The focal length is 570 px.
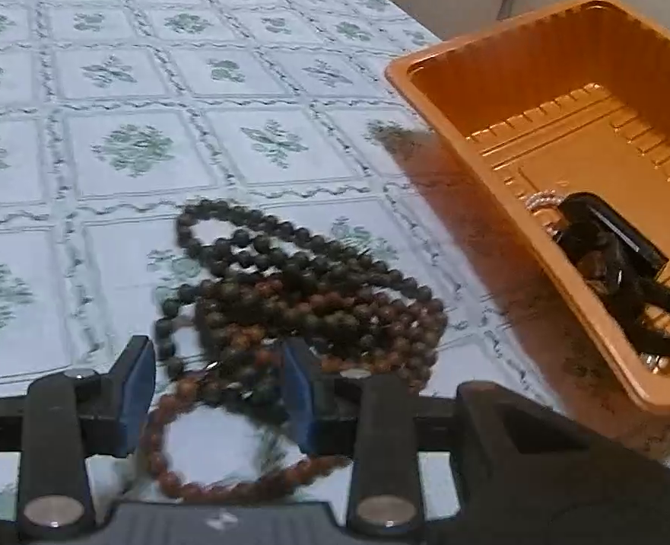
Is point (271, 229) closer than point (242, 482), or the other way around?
point (242, 482)

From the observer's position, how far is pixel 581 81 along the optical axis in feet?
1.28

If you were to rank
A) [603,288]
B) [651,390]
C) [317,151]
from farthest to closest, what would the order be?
[317,151] → [603,288] → [651,390]

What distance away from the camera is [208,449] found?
6.94 inches

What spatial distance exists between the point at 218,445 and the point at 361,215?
6.13 inches

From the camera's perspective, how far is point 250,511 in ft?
0.21

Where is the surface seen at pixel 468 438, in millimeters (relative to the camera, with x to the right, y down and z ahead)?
(22, 27, 88)

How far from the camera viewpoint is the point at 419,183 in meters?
0.34

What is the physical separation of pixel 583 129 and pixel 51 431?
386mm

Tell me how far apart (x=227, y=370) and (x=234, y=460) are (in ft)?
0.11

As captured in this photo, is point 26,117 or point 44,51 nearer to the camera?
point 26,117

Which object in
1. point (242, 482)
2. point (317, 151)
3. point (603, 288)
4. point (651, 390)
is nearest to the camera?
point (242, 482)

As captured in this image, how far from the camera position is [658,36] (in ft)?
1.06

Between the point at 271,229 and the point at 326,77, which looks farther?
the point at 326,77

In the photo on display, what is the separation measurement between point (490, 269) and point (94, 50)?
0.31m

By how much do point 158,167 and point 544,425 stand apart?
24.4cm

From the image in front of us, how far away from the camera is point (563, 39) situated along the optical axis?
0.37 metres

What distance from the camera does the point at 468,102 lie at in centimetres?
37.1

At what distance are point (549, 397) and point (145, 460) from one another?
0.17 m

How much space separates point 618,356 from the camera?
20.8cm

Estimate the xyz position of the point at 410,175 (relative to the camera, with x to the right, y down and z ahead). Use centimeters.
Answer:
(4.7, -5.8, 34.2)

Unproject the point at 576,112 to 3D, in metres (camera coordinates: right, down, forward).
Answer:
(0.182, -0.110, 0.379)

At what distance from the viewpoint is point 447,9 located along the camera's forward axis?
1572mm
